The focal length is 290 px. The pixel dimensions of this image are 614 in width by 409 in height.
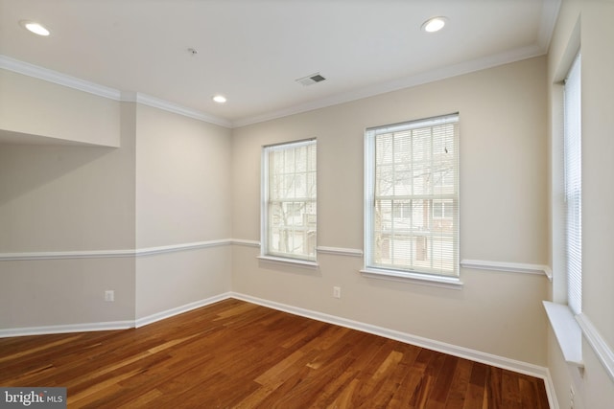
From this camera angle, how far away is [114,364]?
2.51 metres

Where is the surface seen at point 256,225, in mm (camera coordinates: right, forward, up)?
(-739, 4188, -310)

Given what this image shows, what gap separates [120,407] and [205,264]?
2.21 meters

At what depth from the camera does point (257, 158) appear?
4156mm

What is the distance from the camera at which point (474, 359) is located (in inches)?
100

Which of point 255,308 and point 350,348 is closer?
point 350,348

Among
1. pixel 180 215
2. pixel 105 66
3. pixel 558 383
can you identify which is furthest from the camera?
pixel 180 215

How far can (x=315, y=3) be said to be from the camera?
6.02 feet

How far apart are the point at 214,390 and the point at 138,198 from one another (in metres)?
2.29

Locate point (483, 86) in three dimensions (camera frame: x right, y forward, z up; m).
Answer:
(1.57, 2.55, 1.05)

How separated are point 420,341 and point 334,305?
999 millimetres

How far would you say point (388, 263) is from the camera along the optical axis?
10.3 feet

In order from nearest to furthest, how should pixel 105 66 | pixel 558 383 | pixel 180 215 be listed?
pixel 558 383
pixel 105 66
pixel 180 215

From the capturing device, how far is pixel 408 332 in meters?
2.90

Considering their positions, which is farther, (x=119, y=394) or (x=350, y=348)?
(x=350, y=348)

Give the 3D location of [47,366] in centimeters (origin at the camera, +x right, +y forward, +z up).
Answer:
(-224, 246, -140)

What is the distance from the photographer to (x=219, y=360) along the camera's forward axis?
2.60 m

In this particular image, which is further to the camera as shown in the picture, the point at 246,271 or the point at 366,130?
the point at 246,271

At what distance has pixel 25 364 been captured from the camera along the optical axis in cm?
248

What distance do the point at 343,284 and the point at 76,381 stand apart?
254 cm

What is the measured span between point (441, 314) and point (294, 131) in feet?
8.90

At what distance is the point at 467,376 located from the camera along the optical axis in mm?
2307

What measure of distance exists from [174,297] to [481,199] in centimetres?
370
